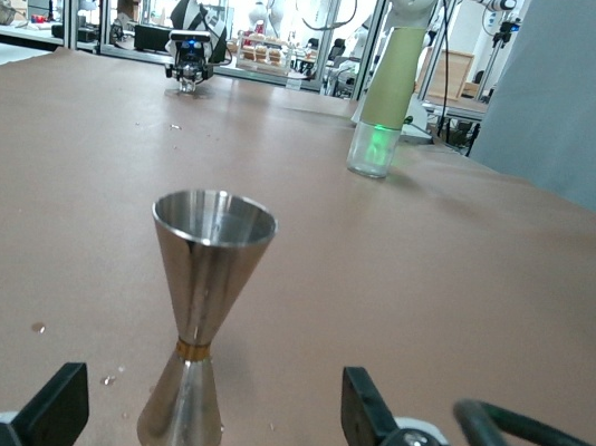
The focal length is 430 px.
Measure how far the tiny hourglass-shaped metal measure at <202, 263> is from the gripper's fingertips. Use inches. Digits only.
2.0
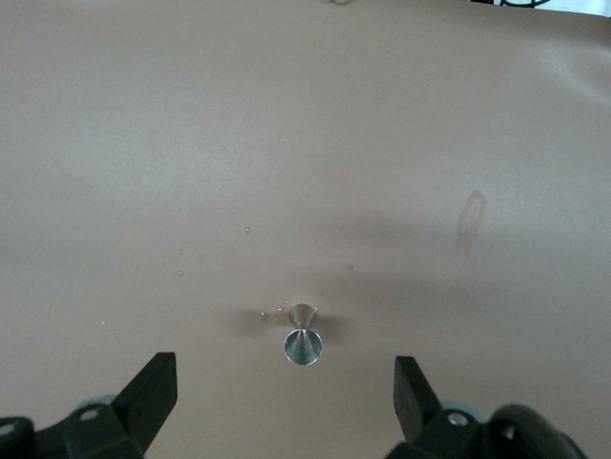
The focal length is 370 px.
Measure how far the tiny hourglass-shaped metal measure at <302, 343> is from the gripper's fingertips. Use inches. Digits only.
12.6
